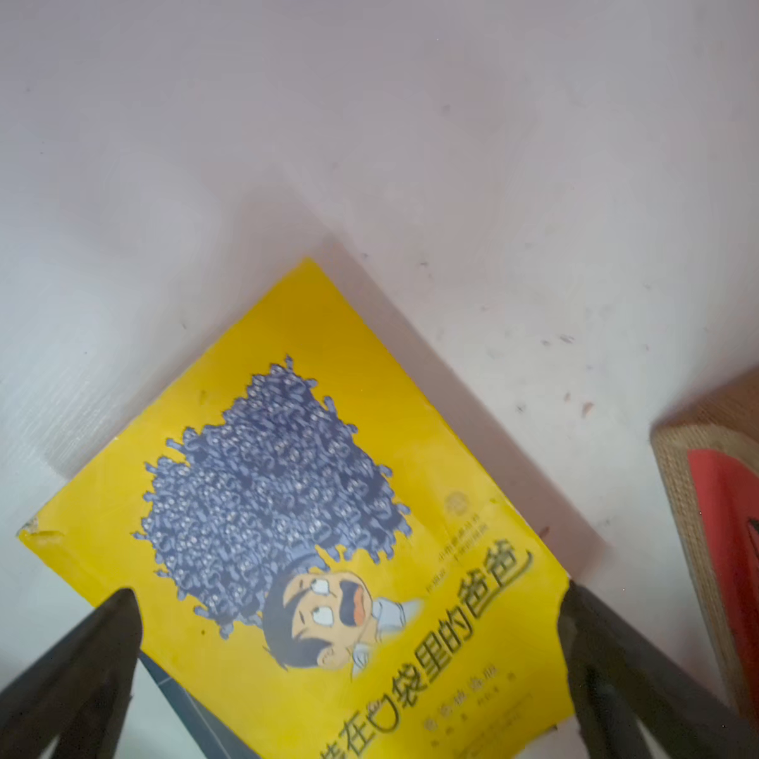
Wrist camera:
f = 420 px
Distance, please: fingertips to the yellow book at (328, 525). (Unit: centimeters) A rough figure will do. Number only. 7
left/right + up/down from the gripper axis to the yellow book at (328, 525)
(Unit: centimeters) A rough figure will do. left 1, down 4
